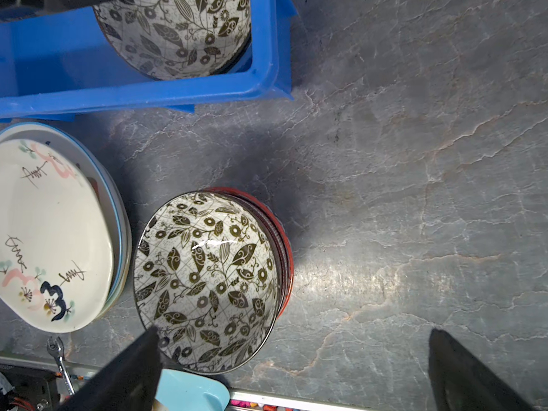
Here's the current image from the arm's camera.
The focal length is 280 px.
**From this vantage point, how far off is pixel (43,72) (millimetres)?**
Pixel (43,72) sits about 331 millimetres away.

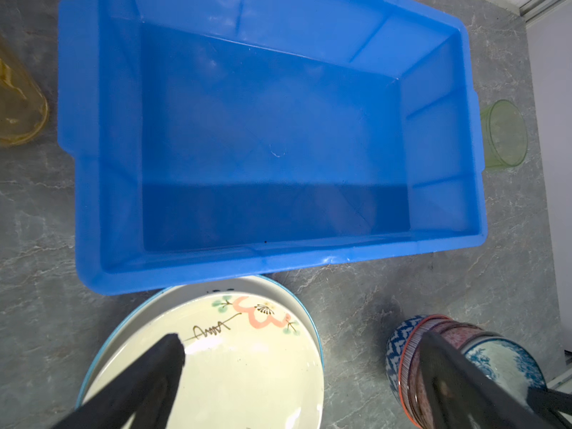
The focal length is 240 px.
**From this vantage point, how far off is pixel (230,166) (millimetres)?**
Pixel (230,166) sits about 263 millimetres away.

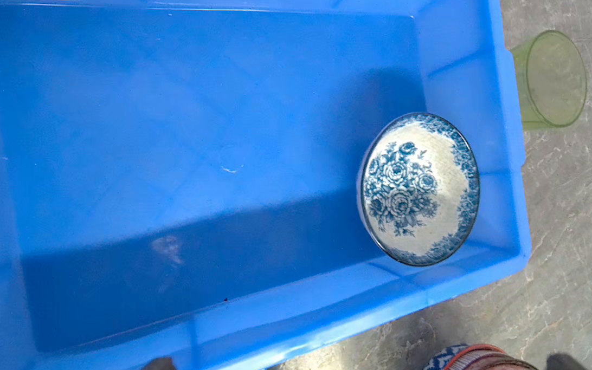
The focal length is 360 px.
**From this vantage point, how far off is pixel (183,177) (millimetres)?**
Pixel (183,177) sits about 293 millimetres away.

